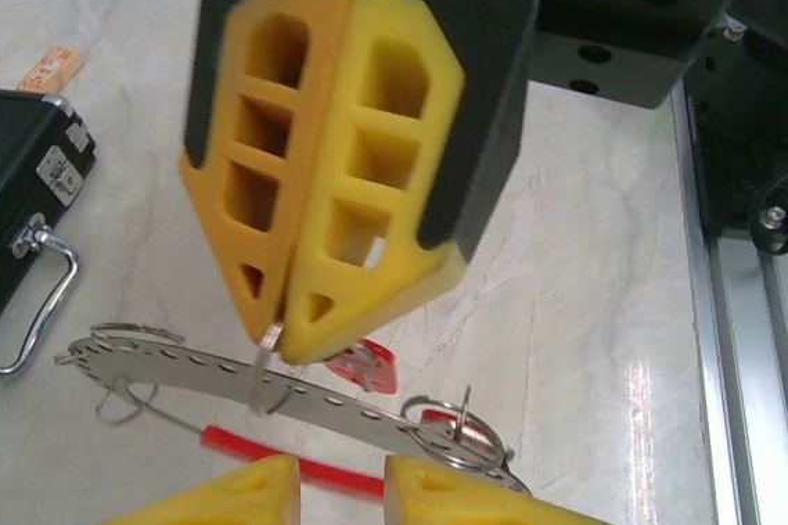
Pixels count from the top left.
**How far forward until the jaws are level with the red tube sleeve at x=342, y=478?**
15.2cm

**Find the left/right offset of the red tube sleeve at x=342, y=478 relative to the tips of the gripper.**
right by 0.3cm

**Please find the distance between the metal handle at x=53, y=301 and the gripper's fingertips.**
33.9cm

